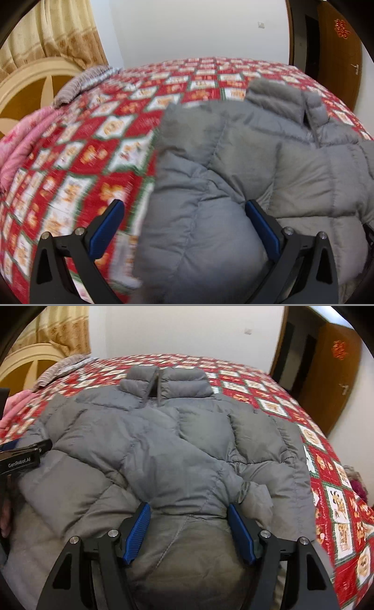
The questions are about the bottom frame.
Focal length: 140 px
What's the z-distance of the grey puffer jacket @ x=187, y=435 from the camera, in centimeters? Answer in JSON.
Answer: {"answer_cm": 15.3}
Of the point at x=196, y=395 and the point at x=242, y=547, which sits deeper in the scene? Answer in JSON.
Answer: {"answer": "point at x=196, y=395"}
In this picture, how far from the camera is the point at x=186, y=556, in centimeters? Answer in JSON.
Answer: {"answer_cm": 7.6}
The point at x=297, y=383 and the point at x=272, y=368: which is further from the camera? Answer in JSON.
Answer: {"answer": "point at x=297, y=383"}
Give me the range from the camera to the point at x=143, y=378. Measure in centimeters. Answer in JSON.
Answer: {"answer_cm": 22.8}
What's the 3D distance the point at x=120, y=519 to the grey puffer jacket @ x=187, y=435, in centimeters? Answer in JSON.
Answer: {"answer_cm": 10.7}
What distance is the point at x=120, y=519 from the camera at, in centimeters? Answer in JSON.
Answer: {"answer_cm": 9.2}
